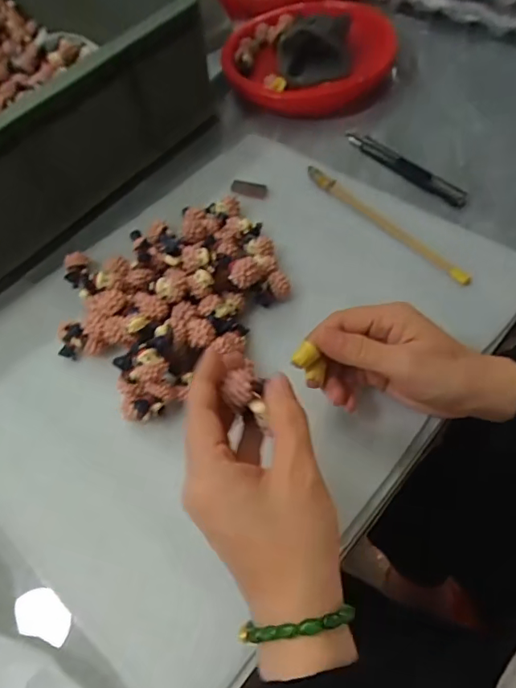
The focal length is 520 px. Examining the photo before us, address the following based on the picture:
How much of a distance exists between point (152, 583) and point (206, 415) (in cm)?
13.4

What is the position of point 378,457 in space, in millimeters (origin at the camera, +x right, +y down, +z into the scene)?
(80, 76, 345)

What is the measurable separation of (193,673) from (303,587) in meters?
0.126

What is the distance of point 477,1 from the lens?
57.4 centimetres

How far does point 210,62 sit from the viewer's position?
2.061 feet

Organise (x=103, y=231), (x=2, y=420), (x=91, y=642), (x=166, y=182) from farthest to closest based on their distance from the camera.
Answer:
1. (x=166, y=182)
2. (x=103, y=231)
3. (x=2, y=420)
4. (x=91, y=642)

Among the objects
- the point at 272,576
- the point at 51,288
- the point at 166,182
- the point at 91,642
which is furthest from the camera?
the point at 166,182

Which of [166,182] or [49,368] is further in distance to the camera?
[166,182]

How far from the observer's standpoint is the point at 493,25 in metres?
0.573

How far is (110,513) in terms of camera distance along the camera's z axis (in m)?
0.338

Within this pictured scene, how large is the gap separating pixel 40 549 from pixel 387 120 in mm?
522

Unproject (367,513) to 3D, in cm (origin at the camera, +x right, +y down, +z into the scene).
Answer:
(6.9, 10.7, 32.7)

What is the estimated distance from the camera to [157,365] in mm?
344

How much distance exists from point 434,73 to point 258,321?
0.412 metres

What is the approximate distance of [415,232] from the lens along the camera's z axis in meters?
0.454

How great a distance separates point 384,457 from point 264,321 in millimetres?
139

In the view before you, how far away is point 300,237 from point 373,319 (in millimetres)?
161

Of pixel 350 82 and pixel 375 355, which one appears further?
pixel 350 82

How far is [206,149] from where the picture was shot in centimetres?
56.5

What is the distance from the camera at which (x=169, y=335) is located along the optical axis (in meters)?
0.358

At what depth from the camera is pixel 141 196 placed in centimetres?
53.2

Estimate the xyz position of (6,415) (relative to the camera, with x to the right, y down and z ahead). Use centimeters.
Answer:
(-19.0, 5.4, 39.1)
